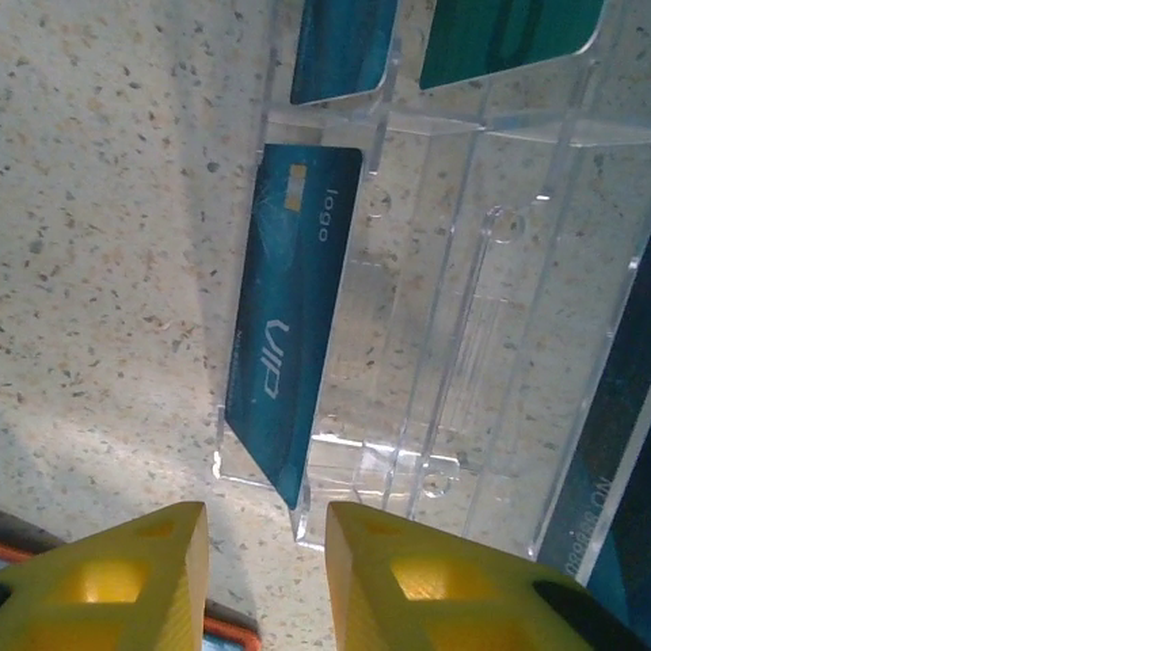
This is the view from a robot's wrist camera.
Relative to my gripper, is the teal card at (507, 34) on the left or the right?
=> right
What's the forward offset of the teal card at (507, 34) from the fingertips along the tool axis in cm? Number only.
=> 4.0
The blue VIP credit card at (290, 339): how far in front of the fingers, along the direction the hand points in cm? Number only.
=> 4.9
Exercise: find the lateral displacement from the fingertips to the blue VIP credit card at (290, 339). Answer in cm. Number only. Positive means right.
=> +0.6
